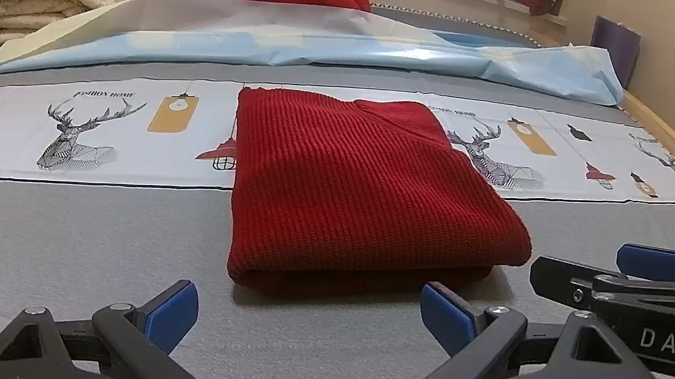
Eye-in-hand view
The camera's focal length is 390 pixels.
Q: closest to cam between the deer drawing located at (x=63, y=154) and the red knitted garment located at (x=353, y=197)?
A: The red knitted garment
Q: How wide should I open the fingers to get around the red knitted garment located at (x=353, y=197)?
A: 252 millimetres
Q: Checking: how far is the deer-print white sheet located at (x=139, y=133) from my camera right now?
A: 520 millimetres
